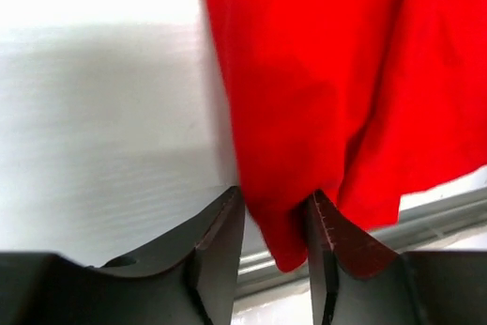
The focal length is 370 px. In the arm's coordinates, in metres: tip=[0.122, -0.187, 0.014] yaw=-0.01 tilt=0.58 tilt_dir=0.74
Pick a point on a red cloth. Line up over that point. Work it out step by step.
Red cloth: pixel (388, 53)
Spot straight below the gripper: (273, 194)
Gap right in the image ≈ 0.050 m
Gap up in the image ≈ 0.052 m
Image right, in the arm's axes = (cos(yaw), sin(yaw)) = (cos(-0.01), sin(-0.01)) = (1.000, -0.010)
Image up, in the arm's axes = (-sin(yaw), cos(yaw)) = (0.010, 1.000)
Move = gap right * image right + gap up * image up = 0.050 * (1.000, -0.010) + 0.052 * (0.010, 1.000) = (0.051, 0.051) m
Target = tip + move = (0.122, -0.187) + (0.051, 0.051) = (0.173, -0.136) m
Length of the move = sqrt(0.051^2 + 0.051^2) = 0.072 m
Lined up already (within 0.02 m)? 0.072 >= 0.02, so no
